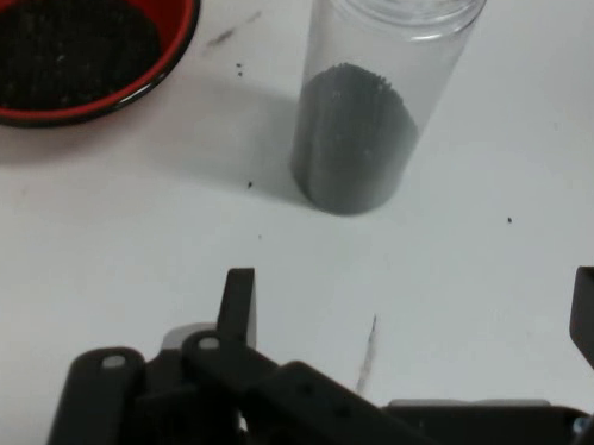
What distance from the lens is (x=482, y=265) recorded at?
400mm

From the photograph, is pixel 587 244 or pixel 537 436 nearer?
pixel 537 436

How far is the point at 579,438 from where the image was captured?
102 mm

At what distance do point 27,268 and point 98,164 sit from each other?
69mm

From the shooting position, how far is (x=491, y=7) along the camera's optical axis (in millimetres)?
469

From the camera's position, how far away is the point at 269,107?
0.429 metres

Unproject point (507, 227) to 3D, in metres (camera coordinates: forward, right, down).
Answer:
(0.410, 0.119, 0.003)

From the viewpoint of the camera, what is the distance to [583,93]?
1.469 ft

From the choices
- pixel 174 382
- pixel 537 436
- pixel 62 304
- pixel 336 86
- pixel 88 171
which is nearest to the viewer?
pixel 537 436

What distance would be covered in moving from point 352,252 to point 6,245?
0.608 ft

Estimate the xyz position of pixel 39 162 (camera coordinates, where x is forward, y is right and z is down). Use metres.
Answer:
(0.405, -0.144, -0.034)

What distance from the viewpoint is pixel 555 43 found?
46.1 centimetres

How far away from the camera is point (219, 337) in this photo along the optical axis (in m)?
0.142

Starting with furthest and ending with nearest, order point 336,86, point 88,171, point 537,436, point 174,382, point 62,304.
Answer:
1. point 88,171
2. point 62,304
3. point 336,86
4. point 174,382
5. point 537,436

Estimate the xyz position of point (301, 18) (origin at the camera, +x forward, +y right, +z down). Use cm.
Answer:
(45.6, 0.3, -13.0)

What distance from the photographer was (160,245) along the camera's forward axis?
391 millimetres

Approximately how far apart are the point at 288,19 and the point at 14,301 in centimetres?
23.4

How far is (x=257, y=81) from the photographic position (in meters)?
0.436

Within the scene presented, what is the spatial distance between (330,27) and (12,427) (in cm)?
24.1

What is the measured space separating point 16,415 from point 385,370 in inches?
7.21

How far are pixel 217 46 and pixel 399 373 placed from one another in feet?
0.734

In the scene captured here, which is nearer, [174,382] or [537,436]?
[537,436]

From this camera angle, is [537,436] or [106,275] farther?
[106,275]
